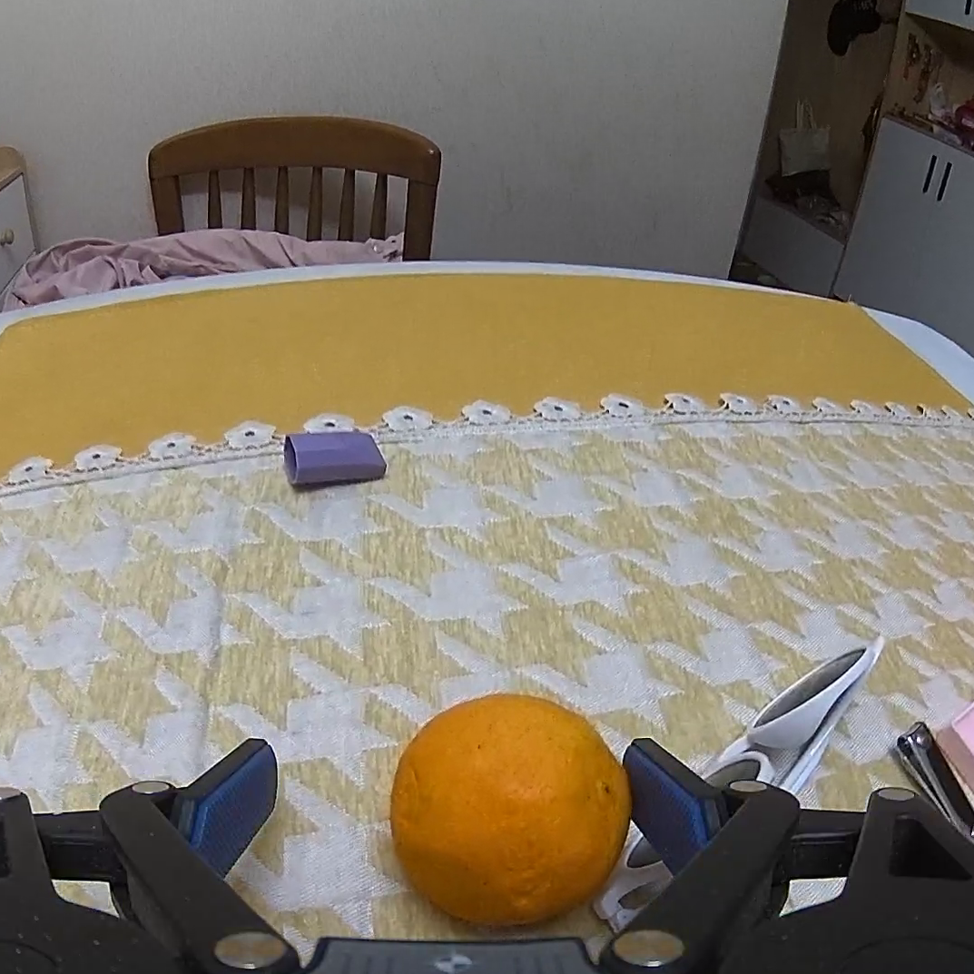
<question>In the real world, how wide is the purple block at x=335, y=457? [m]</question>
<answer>0.022 metres</answer>
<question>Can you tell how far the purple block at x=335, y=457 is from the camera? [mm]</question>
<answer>256 millimetres</answer>
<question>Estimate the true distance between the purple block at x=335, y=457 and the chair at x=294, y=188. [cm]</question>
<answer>85.4 centimetres</answer>
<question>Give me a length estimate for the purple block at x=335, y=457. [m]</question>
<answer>0.039 metres</answer>
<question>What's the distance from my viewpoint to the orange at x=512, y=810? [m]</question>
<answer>0.128 metres</answer>
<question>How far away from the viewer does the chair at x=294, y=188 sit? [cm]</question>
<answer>87.8 centimetres</answer>
